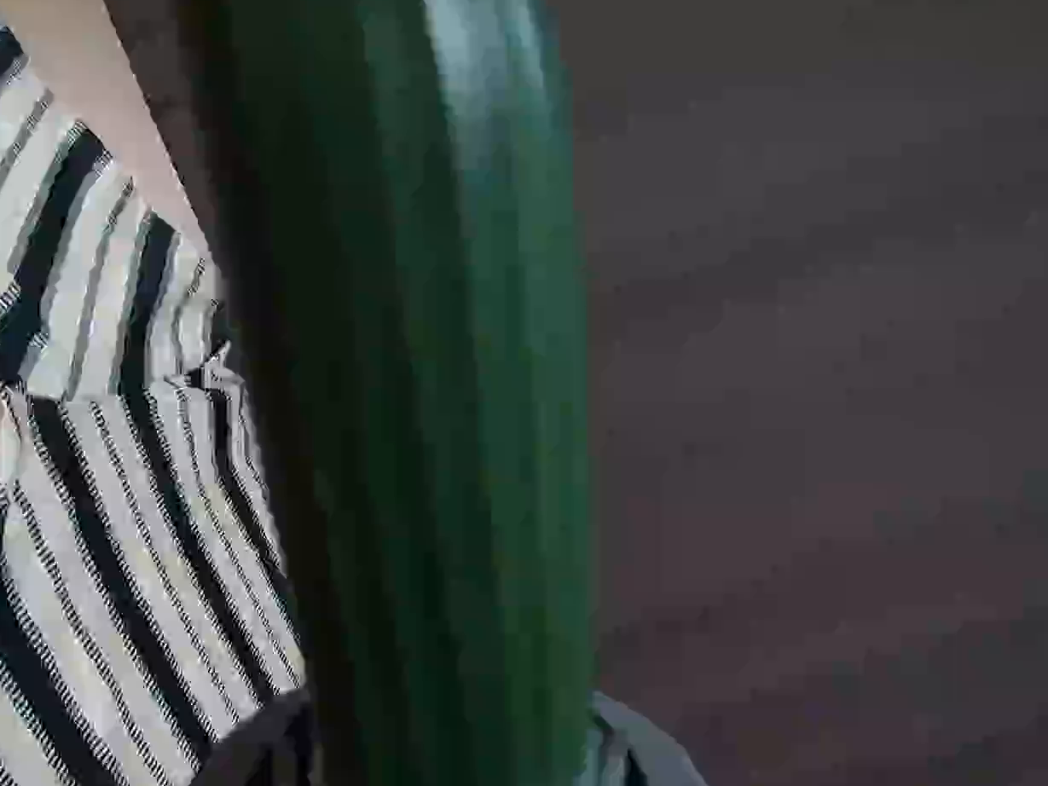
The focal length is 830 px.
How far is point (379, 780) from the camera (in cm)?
7.9
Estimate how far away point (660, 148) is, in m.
0.97
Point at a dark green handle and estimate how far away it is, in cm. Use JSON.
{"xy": [367, 40], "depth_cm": 5.4}
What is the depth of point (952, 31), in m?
0.90
